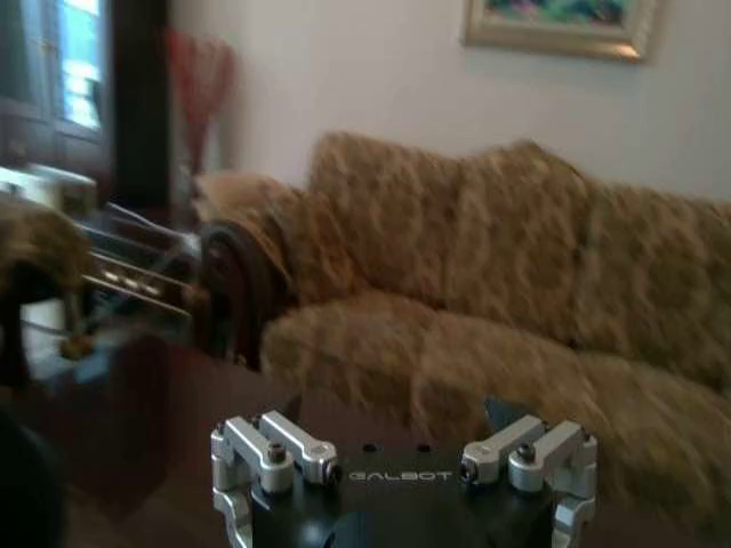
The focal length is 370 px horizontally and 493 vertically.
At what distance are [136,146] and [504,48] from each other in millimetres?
2130

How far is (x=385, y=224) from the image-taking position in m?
1.751

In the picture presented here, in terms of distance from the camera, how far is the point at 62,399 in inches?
27.06

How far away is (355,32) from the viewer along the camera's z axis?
2019mm

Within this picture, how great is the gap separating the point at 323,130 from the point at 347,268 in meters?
0.825

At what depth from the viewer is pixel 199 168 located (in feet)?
7.271

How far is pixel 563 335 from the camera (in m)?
1.543

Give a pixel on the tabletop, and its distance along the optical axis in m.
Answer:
(149, 433), 0.652 m

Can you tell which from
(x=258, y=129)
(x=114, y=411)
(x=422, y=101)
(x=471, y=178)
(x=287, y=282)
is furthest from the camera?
(x=258, y=129)

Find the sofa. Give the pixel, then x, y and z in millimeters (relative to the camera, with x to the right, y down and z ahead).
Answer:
(480, 297), at (494, 56, 1636)

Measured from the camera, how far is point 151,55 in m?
2.244

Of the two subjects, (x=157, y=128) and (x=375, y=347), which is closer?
(x=375, y=347)

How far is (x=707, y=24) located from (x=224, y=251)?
2.104 meters

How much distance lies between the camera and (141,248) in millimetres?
1591

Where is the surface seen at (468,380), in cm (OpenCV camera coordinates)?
(30.4, 22.7, 112.1)

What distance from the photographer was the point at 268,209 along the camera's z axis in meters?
1.478

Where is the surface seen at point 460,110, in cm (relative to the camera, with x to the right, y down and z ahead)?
(47.7, -65.9, 191.0)

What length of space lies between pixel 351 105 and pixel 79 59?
1608mm

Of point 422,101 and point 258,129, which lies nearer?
point 422,101
